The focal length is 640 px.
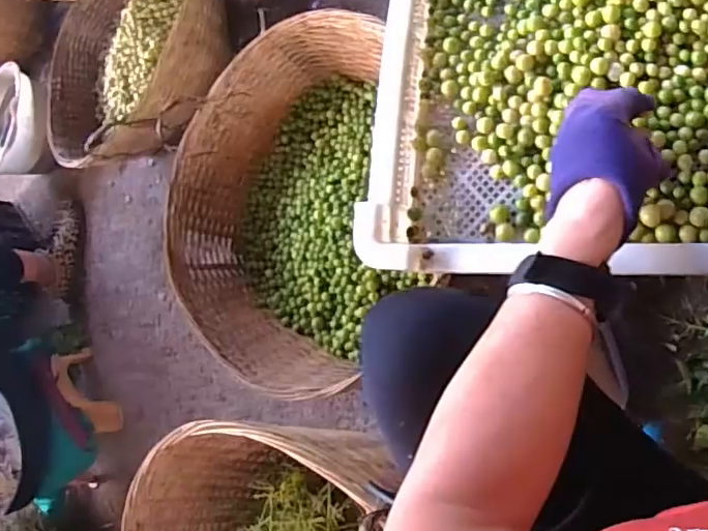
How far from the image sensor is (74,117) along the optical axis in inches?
52.94

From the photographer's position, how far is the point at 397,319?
1.487ft

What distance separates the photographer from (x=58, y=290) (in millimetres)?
1497

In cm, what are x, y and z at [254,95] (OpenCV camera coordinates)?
(-18.0, -27.9, 104.5)

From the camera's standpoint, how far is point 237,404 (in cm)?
115.0

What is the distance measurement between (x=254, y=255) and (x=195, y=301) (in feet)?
0.447

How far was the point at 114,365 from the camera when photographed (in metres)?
1.379

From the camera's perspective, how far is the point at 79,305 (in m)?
1.483

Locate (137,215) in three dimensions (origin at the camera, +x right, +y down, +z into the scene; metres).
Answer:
(-0.504, -0.106, 1.391)

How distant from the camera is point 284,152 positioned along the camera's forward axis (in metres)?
1.062

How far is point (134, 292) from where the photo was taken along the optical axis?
133.7 centimetres

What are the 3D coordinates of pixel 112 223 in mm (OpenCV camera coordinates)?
(-594, -91, 1457)

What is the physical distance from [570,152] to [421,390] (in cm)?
19.7

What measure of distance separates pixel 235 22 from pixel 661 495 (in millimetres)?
1193

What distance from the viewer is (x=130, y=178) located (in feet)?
4.578
